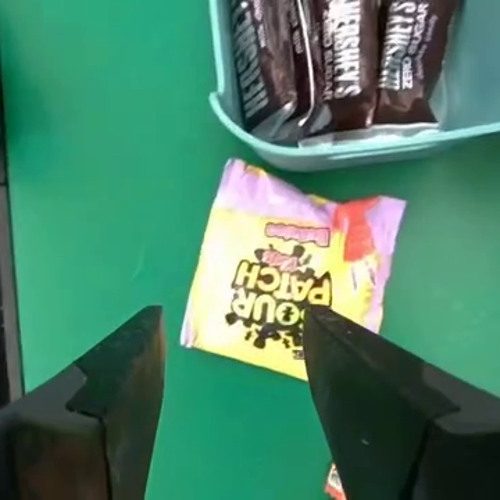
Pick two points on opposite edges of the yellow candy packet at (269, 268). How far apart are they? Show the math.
Real size: about 7.4 cm
Opposite edges: (200, 251), (382, 297)
Size in pixels = sqrt((382 - 200)^2 + (297 - 251)^2) = 188 px
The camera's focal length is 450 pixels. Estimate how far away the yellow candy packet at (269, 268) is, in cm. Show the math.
Depth = focal length * real size / size in pixels = 450 * 7.4 / 188 = 17.7 cm
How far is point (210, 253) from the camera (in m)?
0.19
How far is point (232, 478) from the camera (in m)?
0.19
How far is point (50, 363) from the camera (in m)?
0.21
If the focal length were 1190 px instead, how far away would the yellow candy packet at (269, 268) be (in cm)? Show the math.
Depth = focal length * real size / size in pixels = 1190 * 7.4 / 188 = 46.8 cm
